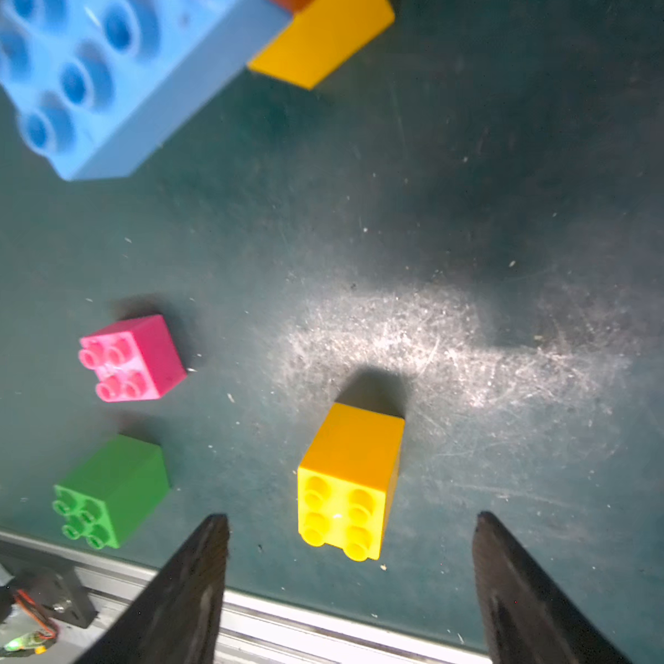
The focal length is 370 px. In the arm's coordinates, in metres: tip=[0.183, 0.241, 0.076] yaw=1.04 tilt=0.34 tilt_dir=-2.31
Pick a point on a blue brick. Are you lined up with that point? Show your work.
Blue brick: at (108, 70)
Going straight down, the gripper lands at: (393, 395)
Gap right in the image ≈ -0.054 m
Gap up in the image ≈ 0.099 m
Image right, in the arm's axes = (cos(yaw), sin(yaw)) = (cos(1.04), sin(1.04)) = (0.506, 0.862)
Image up, in the arm's axes = (-sin(yaw), cos(yaw)) = (-0.862, 0.506)
Move = gap right * image right + gap up * image up = -0.054 * (0.506, 0.862) + 0.099 * (-0.862, 0.506) = (-0.113, 0.004) m
Goal = tip + move = (0.183, 0.241) + (-0.113, 0.004) = (0.070, 0.245) m
Distance to move = sqrt((-0.113)^2 + 0.004^2) = 0.113 m
Lined up (within 0.02 m)? 0.113 >= 0.02, so no
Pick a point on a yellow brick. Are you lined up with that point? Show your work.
Yellow brick: at (348, 468)
Going straight down, the gripper lands at: (393, 395)
Gap right in the image ≈ -0.008 m
Gap up in the image ≈ -0.010 m
Image right, in the arm's axes = (cos(yaw), sin(yaw)) = (cos(1.04), sin(1.04)) = (0.506, 0.862)
Image up, in the arm's axes = (-sin(yaw), cos(yaw)) = (-0.862, 0.506)
Move = gap right * image right + gap up * image up = -0.008 * (0.506, 0.862) + (-0.010) * (-0.862, 0.506) = (0.005, -0.012) m
Goal = tip + move = (0.183, 0.241) + (0.005, -0.012) = (0.188, 0.229) m
Distance to move = sqrt(0.005^2 + (-0.012)^2) = 0.013 m
Lined up (within 0.02 m)? 0.013 < 0.02, so yes
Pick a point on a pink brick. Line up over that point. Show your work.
Pink brick: at (130, 353)
Going straight down, the gripper lands at: (393, 395)
Gap right in the image ≈ -0.112 m
Gap up in the image ≈ 0.011 m
Image right, in the arm's axes = (cos(yaw), sin(yaw)) = (cos(1.04), sin(1.04)) = (0.506, 0.862)
Image up, in the arm's axes = (-sin(yaw), cos(yaw)) = (-0.862, 0.506)
Move = gap right * image right + gap up * image up = -0.112 * (0.506, 0.862) + 0.011 * (-0.862, 0.506) = (-0.066, -0.091) m
Goal = tip + move = (0.183, 0.241) + (-0.066, -0.091) = (0.117, 0.150) m
Distance to move = sqrt((-0.066)^2 + (-0.091)^2) = 0.112 m
Lined up to begin with (within 0.02 m)? 0.112 >= 0.02, so no
